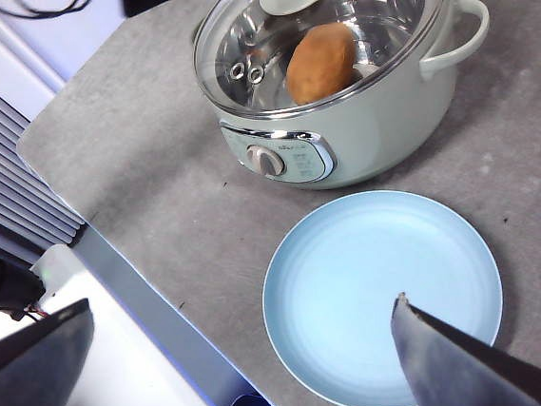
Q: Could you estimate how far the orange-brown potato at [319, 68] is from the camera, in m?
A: The depth is 0.419 m.
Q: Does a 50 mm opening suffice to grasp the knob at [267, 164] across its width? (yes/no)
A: yes
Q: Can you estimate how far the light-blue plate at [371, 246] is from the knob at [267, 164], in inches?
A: It's about 5.0 in.
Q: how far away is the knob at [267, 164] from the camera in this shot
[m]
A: Somewhere near 0.413 m.
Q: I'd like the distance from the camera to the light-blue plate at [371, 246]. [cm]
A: Approximately 41.3 cm.
